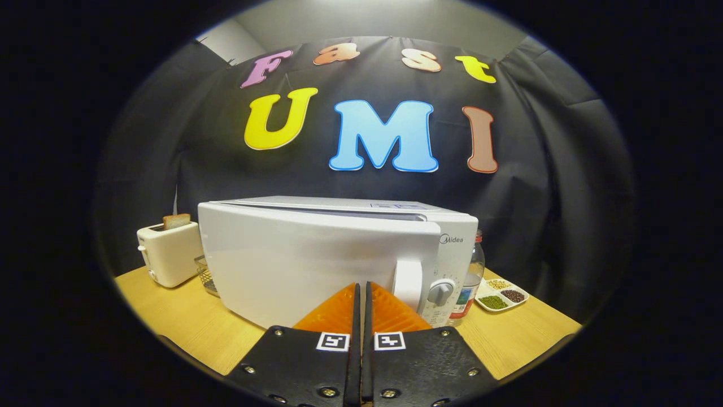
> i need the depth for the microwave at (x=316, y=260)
~14.9 centimetres
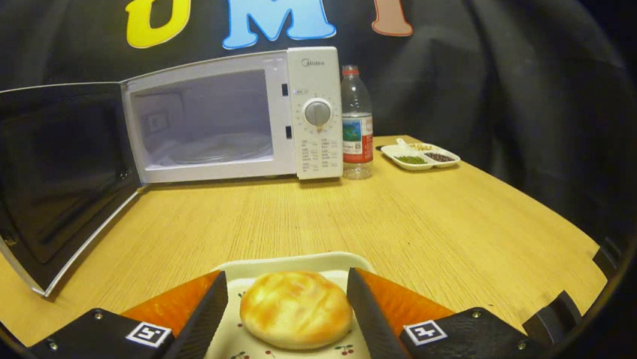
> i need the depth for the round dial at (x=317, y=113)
~36.2 centimetres
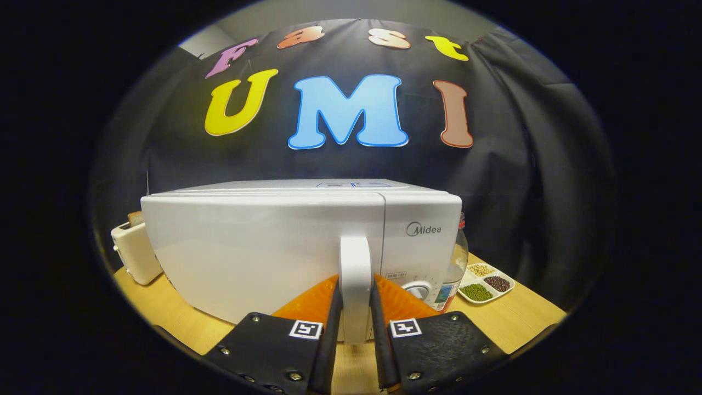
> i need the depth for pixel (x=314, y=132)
~45.9 centimetres
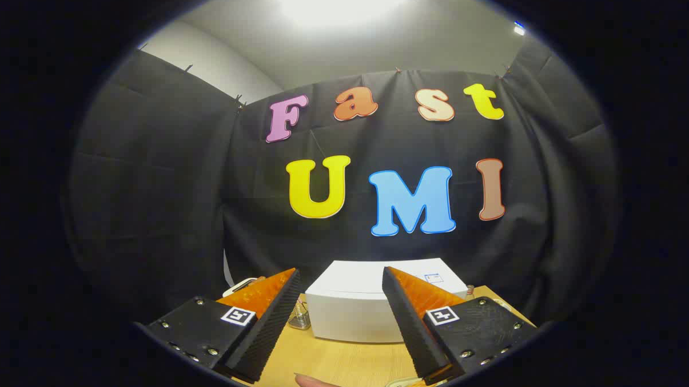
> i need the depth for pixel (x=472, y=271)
~59.5 centimetres
